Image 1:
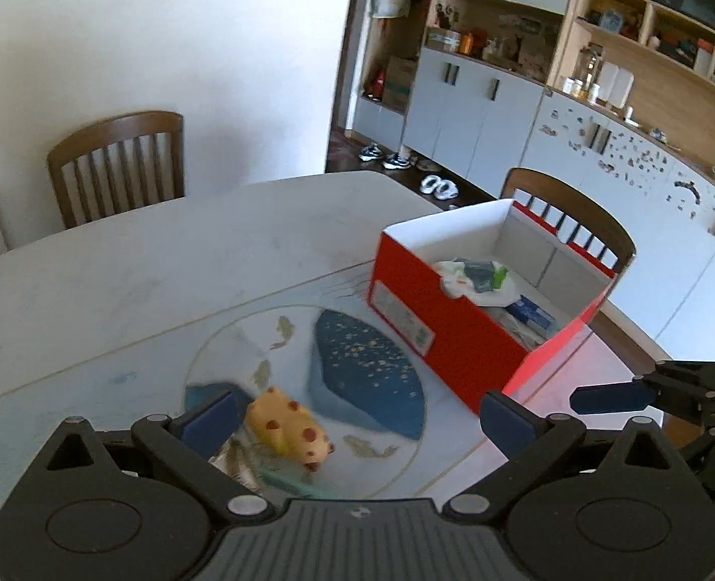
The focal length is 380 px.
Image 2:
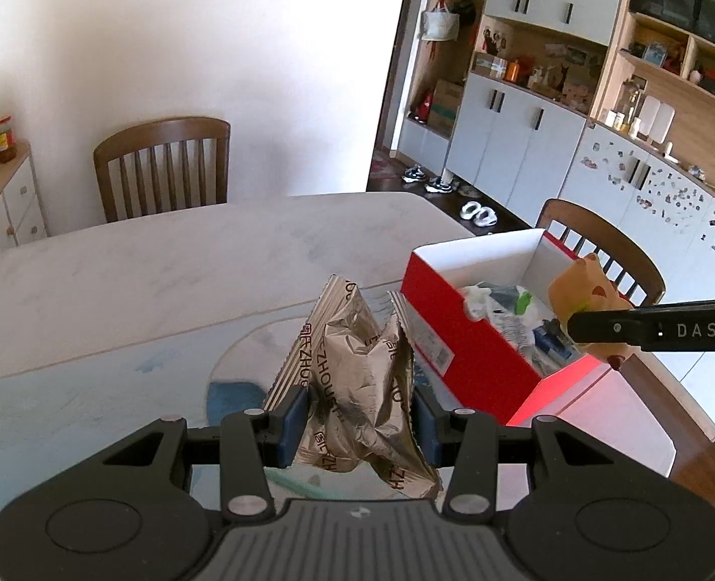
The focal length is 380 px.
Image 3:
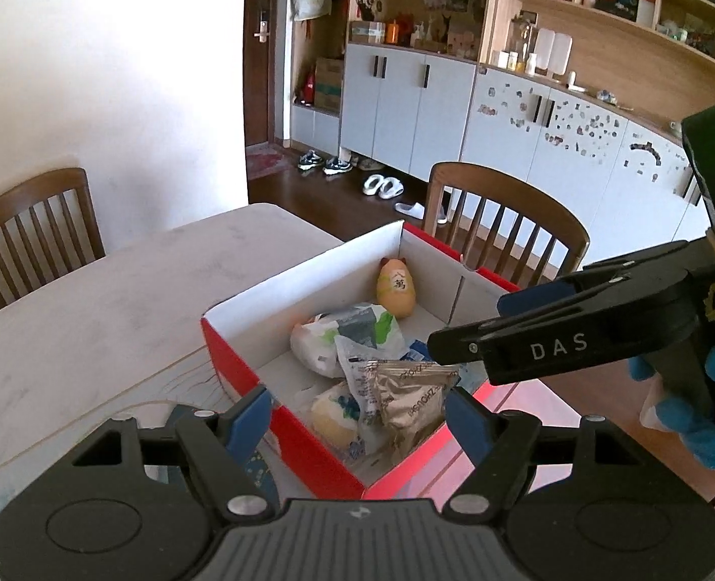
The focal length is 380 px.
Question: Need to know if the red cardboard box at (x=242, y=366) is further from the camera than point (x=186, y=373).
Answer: no

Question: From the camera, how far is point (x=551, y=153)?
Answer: The distance from the camera to point (x=551, y=153) is 161.6 centimetres.

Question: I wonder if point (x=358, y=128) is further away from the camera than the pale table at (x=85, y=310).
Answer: yes

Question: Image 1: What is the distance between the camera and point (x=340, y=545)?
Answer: In camera coordinates, point (x=340, y=545) has a depth of 4.9 centimetres.

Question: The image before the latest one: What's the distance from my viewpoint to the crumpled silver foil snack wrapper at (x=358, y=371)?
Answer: The scene depth at the crumpled silver foil snack wrapper at (x=358, y=371) is 13.9 centimetres.

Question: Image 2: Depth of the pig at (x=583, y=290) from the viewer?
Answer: Looking through the camera, the pig at (x=583, y=290) is about 20.3 centimetres away.

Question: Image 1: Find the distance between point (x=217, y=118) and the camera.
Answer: The z-distance from the camera to point (x=217, y=118) is 114.8 centimetres.

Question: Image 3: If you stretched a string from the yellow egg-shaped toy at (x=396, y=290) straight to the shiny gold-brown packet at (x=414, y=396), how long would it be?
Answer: The Euclidean distance from the yellow egg-shaped toy at (x=396, y=290) to the shiny gold-brown packet at (x=414, y=396) measures 15.7 centimetres.

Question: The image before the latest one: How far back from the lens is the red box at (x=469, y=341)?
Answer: Looking through the camera, the red box at (x=469, y=341) is about 37.4 centimetres away.

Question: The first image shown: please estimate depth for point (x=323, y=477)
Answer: The z-distance from the camera to point (x=323, y=477) is 30.5 centimetres.

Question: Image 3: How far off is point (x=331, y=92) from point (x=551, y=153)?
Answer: Measured in 3D, the distance from point (x=551, y=153) to point (x=331, y=92) is 164.8 centimetres.

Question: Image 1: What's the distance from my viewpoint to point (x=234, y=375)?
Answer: Point (x=234, y=375) has a depth from the camera of 37.1 centimetres.

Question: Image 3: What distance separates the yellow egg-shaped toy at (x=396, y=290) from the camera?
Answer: Relative to the camera, the yellow egg-shaped toy at (x=396, y=290) sits at a depth of 45.6 centimetres.

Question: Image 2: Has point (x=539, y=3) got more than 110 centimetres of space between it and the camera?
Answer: yes

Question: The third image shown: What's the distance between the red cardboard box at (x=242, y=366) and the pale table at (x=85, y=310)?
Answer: Straight-line distance, the red cardboard box at (x=242, y=366) to the pale table at (x=85, y=310): 35.2 centimetres.

